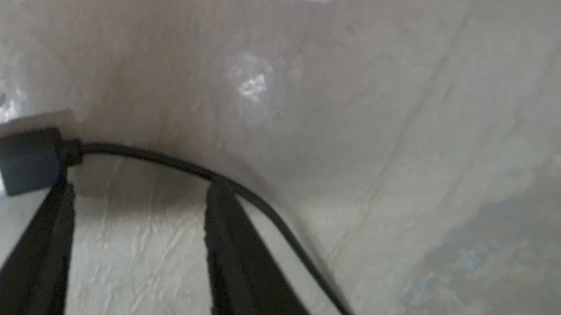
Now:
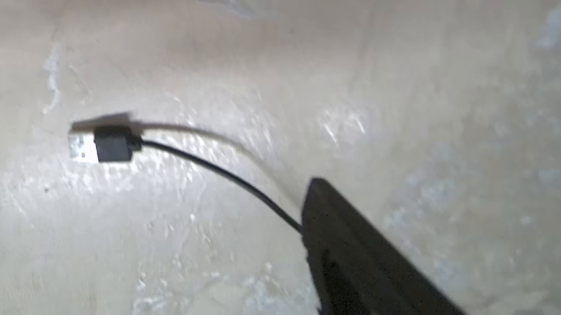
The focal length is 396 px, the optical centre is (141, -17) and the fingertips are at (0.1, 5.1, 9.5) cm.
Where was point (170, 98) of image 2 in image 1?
[143, 113]
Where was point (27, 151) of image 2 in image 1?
out of view
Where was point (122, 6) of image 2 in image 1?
out of view
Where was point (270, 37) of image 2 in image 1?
[316, 33]
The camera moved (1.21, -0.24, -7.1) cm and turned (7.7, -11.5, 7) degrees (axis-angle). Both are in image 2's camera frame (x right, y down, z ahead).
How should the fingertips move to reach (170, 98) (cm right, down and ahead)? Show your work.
Same point in image 1: (143, 113)
Lens distortion: small
With the camera's turn undone = (143, 113) rotated by (-7.7, 11.5, -7) degrees = (247, 173)
Disparity in x = 247 − 170 = 77 px
Pixels from centre = 247 − 141 = 106 px
Depth = (focal length × move right − pixels from centre × move ahead) ÷ disparity = (396 × 1.21 − 106 × (-7.1)) ÷ 77 = (479.16 − (-752.6)) ÷ 77 = 1231.76 ÷ 77 = 16.0 cm
Right of the camera ≈ 1.2 cm
Down from the camera ≈ 4.3 cm
From the fingertips = (right, down, depth) − fingertips = (1.2, 4.3, 16.0) − (0.1, 5.1, 9.5) = (1.1, -0.8, 6.5) cm
Between the fingers? no
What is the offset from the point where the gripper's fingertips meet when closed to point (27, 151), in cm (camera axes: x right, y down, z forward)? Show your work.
Same point in image 1: out of view, so can't triangulate
Estimated depth ≈ 17.4 cm
Right of the camera ≈ -5.0 cm
Down from the camera ≈ 6.9 cm
From the fingertips = (right, down, depth) − fingertips = (-5.0, 6.9, 17.4) − (0.1, 5.1, 9.5) = (-5.1, 1.8, 7.9) cm
Between the fingers? no
